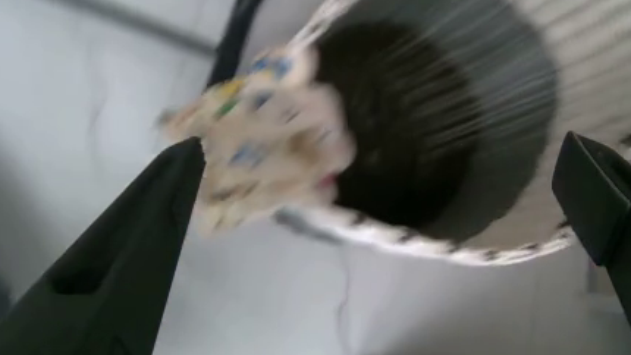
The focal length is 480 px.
| camera-to-pixel x=267, y=250 distance | 773mm |
| pixel x=449, y=90 camera depth | 779mm |
| nearer item, pixel x=449, y=143 vs pixel x=228, y=119 | pixel x=228, y=119 |
| camera-to-pixel x=603, y=59 distance | 590mm |
| lens-to-pixel x=396, y=138 distance | 842mm |
